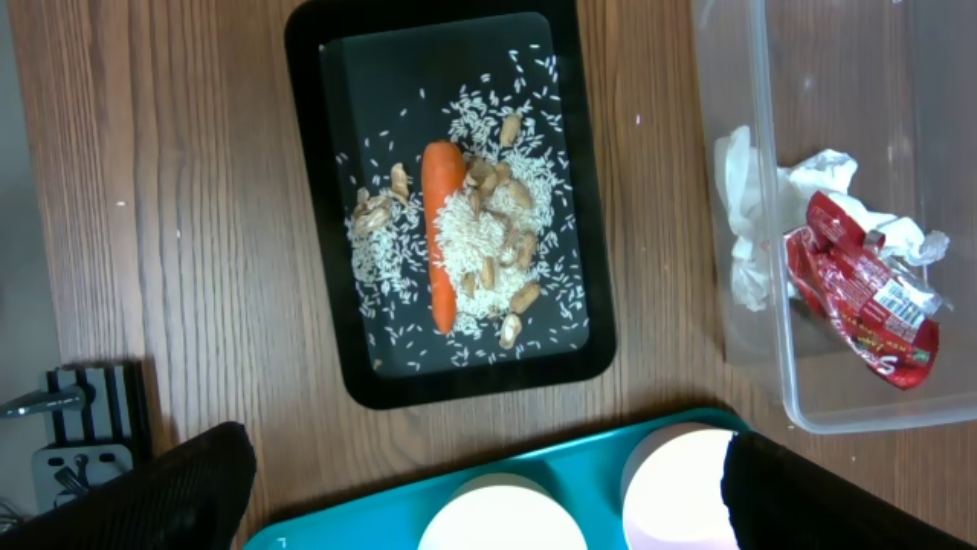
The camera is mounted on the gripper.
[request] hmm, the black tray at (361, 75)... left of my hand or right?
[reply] left
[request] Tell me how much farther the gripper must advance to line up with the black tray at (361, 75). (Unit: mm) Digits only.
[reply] 305
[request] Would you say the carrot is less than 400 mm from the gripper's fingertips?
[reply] yes
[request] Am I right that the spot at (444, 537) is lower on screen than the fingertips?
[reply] yes
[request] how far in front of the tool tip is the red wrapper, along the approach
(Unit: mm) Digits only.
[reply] 198
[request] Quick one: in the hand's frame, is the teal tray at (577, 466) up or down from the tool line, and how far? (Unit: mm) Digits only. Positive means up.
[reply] -226
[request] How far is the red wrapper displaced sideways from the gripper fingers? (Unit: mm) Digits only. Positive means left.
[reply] -224
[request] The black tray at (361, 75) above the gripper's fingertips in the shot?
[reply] yes
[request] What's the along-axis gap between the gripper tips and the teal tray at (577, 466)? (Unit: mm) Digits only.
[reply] 206
